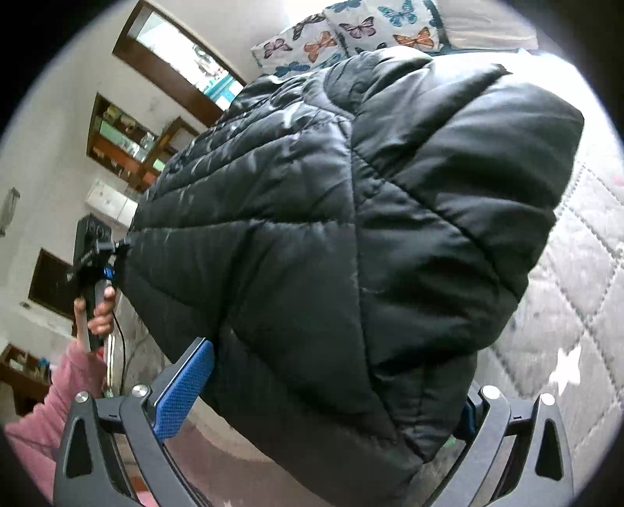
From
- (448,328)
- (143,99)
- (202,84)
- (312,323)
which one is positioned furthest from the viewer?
(202,84)

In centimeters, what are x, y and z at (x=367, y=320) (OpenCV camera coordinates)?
(1.5, 1.4, 6.6)

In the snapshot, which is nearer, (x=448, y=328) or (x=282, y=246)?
(x=448, y=328)

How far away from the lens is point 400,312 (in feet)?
0.202

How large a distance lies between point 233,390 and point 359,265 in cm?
8.2

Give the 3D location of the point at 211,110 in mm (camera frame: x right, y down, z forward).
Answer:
(-899, -1380, 1619)

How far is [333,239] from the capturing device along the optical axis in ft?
0.242

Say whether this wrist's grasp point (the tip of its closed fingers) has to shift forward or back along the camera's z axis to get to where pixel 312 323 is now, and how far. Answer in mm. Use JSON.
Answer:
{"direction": "back", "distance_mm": 54}

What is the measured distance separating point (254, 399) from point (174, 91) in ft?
7.361

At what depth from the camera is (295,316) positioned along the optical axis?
0.079m

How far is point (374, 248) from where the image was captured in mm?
66

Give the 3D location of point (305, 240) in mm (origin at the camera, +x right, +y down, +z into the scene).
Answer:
(-3, -10, 79)

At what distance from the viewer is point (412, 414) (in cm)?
5.7

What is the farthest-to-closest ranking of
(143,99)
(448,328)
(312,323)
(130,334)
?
1. (143,99)
2. (130,334)
3. (312,323)
4. (448,328)

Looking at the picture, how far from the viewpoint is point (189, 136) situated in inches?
71.06

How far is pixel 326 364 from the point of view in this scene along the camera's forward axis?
0.070 m

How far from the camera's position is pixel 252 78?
3.930ft

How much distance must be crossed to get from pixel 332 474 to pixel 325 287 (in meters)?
0.072

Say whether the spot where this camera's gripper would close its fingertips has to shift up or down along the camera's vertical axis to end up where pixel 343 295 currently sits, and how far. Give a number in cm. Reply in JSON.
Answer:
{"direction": "up", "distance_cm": 2.9}

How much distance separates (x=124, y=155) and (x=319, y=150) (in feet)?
12.002

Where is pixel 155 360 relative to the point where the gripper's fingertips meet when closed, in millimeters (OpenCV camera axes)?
(-228, 94, 141)

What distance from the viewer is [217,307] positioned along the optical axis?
109 mm

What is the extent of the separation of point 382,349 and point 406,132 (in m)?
0.065

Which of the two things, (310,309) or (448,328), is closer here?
(448,328)

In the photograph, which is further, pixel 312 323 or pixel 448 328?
pixel 312 323

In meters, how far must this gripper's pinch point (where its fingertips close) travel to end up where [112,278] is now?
0.390

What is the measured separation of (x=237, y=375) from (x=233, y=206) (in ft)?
0.255
